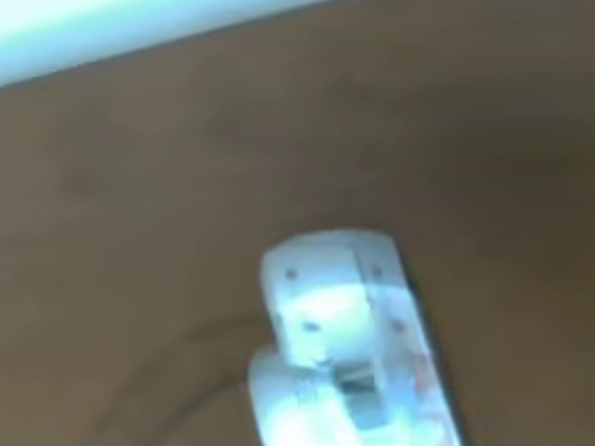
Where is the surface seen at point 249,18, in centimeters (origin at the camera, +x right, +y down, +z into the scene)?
(-3.2, -13.4, 52.2)

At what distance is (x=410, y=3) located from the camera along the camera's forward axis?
0.51 m

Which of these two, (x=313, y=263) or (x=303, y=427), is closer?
(x=303, y=427)

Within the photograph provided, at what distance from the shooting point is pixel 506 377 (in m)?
0.39

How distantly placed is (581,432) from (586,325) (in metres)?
0.05

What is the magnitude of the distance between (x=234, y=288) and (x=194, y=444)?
84 millimetres

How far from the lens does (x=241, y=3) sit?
0.51 metres

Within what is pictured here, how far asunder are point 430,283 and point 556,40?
0.17 m

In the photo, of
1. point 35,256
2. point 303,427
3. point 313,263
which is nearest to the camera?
point 303,427

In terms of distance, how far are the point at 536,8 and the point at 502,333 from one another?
0.21m

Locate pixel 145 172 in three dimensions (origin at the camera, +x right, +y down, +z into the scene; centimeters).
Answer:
(-9.2, -3.1, 47.8)

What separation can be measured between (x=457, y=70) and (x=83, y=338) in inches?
10.42

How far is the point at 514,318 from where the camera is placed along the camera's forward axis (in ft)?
1.34

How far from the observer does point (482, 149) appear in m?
0.45

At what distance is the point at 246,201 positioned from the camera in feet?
1.51

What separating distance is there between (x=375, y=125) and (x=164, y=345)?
174 millimetres

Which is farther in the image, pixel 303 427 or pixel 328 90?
pixel 328 90

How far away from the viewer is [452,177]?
44.8 cm

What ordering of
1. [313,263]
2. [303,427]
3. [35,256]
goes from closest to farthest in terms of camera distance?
[303,427] < [313,263] < [35,256]

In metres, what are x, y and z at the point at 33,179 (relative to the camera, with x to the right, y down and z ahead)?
(-0.163, -0.027, 0.487)

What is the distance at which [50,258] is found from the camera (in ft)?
1.51

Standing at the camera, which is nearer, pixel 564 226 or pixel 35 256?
pixel 564 226

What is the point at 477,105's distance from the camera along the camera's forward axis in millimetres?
467
